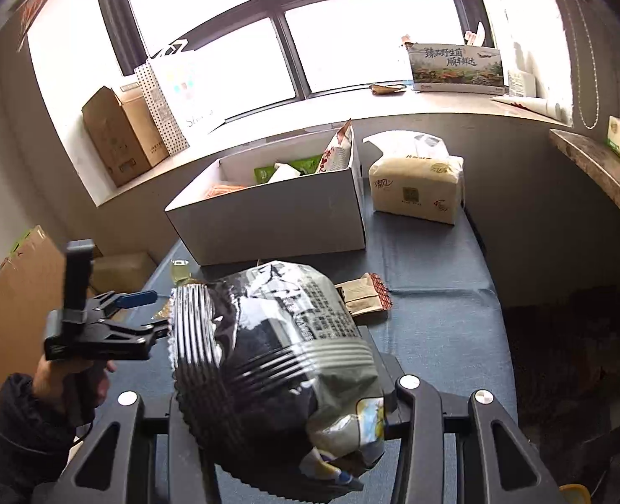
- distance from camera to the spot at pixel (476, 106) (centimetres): 40.2
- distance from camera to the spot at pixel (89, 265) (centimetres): 16.5
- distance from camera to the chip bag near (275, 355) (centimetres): 6.0
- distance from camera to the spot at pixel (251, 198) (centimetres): 32.2
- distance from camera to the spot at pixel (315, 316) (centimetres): 7.5
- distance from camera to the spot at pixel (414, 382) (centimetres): 7.5
